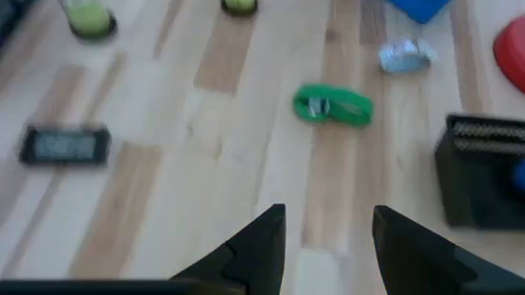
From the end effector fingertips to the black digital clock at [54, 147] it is 277 mm.
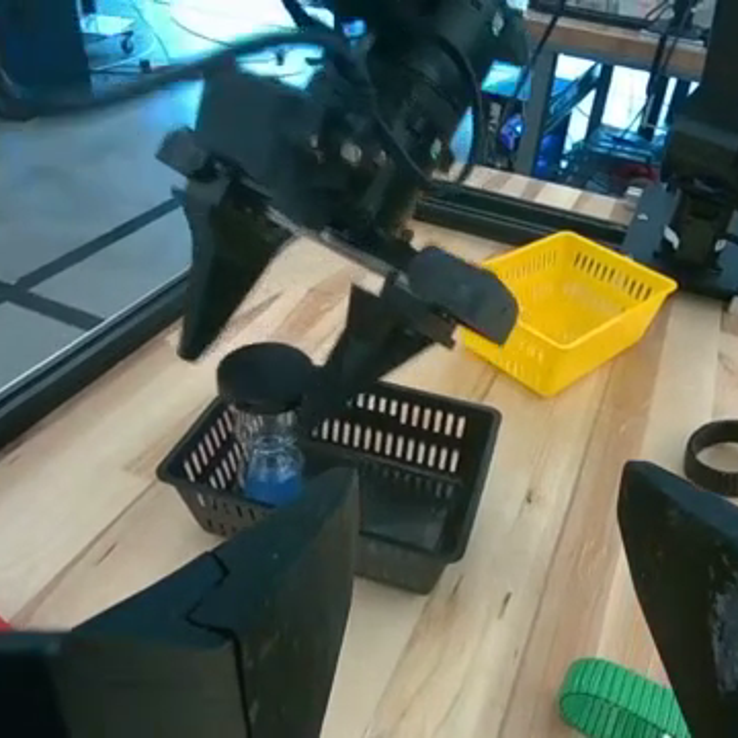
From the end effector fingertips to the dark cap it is 227 mm.
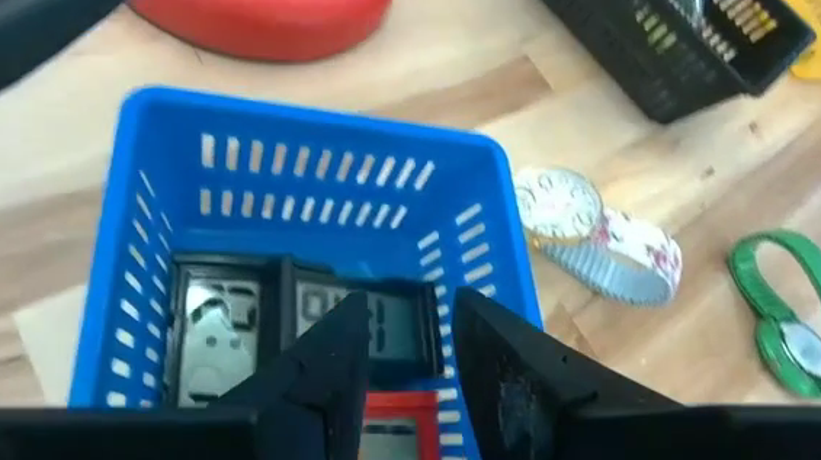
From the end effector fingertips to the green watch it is 235 mm.
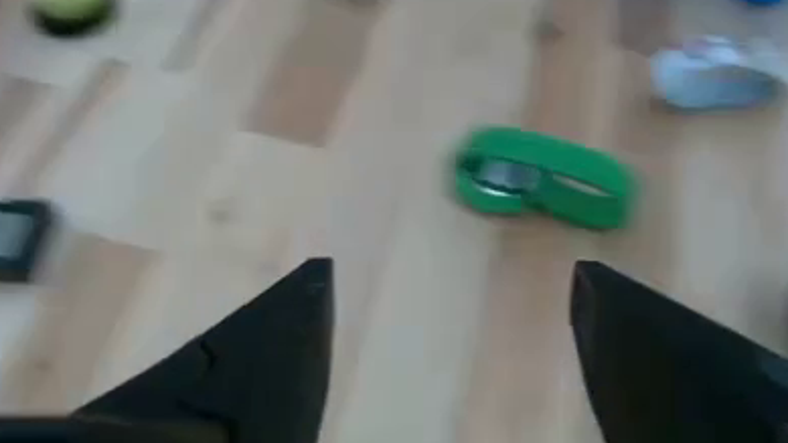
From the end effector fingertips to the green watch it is 193 mm.
